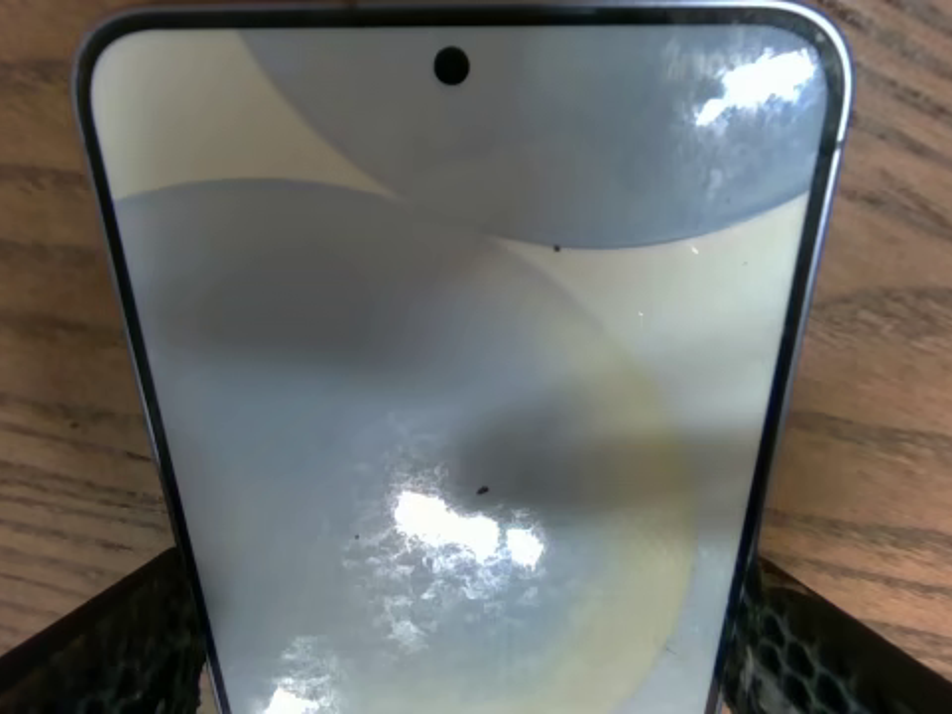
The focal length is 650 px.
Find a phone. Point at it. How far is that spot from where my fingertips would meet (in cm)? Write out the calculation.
Where the fingertips would meet: at (471, 586), depth ≈ 9.5 cm
Phone: at (465, 215), depth ≈ 6.5 cm
Ahead = object depth − fingertip depth = 6.5 − 9.5 = -3.0 cm
Right of the fingertips ≈ 0.0 cm
Down from the fingertips ≈ -4.8 cm
Straight-line distance = √(ahead² + right² + down²) = √((-3.0)² + 0.0² + (-4.8)²) = 5.7 cm
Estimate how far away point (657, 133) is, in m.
0.06
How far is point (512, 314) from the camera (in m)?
0.07
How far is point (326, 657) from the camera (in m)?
0.09
